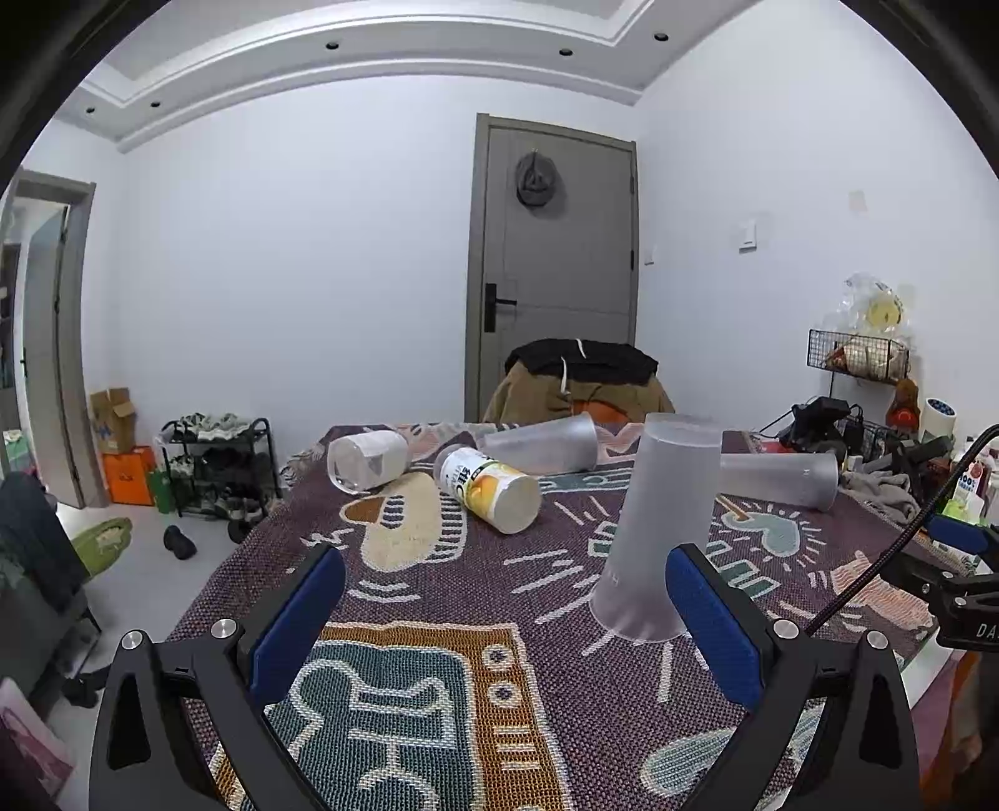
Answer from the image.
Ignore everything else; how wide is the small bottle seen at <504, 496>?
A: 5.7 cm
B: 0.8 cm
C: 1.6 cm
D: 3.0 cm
A
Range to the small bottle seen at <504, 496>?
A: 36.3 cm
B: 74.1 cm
A
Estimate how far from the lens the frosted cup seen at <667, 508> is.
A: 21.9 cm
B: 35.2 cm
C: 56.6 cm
A
